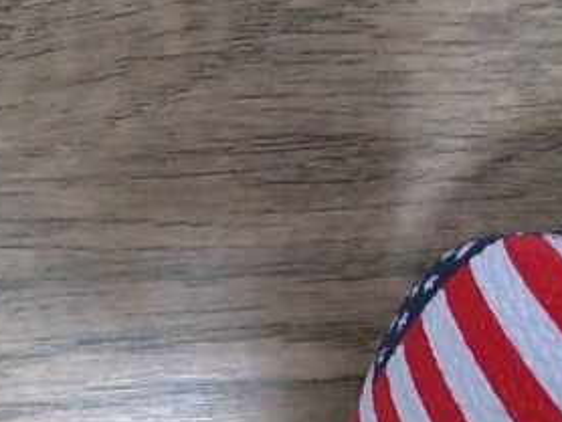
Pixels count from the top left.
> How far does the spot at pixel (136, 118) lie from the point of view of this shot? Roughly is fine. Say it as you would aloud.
eleven centimetres
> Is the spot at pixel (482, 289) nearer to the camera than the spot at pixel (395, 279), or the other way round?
the spot at pixel (482, 289)
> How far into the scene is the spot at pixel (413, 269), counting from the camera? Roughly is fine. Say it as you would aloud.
twelve centimetres
